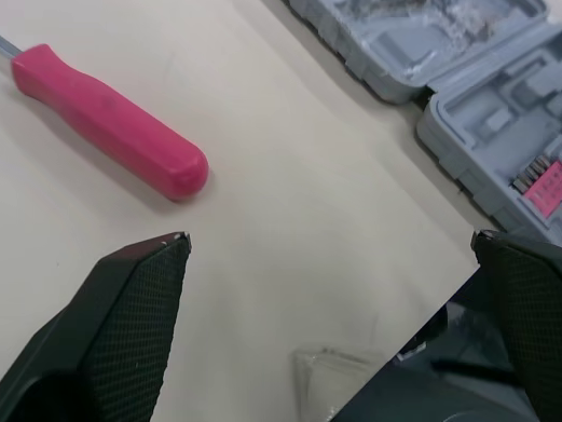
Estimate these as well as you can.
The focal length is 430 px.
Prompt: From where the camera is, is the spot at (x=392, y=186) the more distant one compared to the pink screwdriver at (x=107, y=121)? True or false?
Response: true

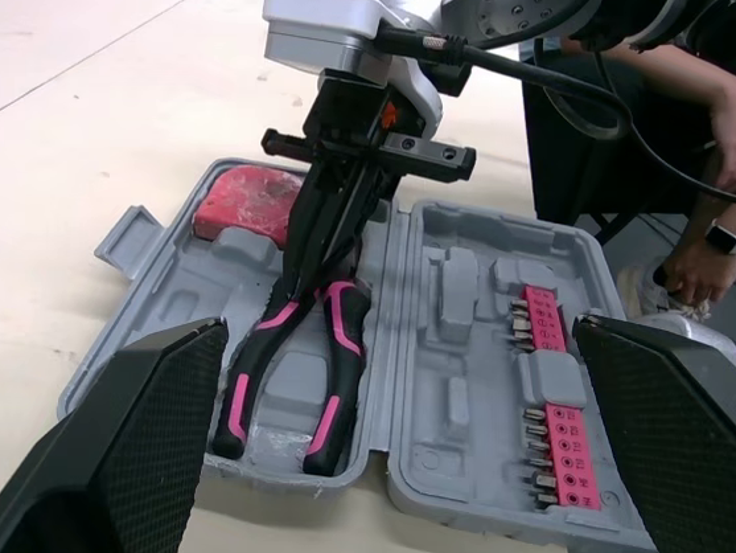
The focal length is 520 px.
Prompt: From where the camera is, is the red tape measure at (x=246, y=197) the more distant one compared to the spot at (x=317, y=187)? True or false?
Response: true

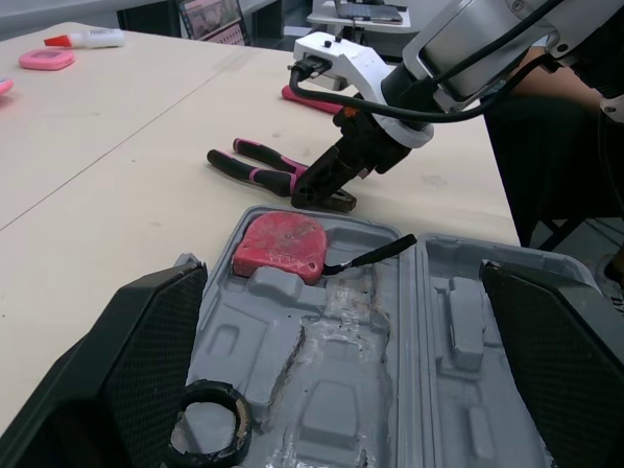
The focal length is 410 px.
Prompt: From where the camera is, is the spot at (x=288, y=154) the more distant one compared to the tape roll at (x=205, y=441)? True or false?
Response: true

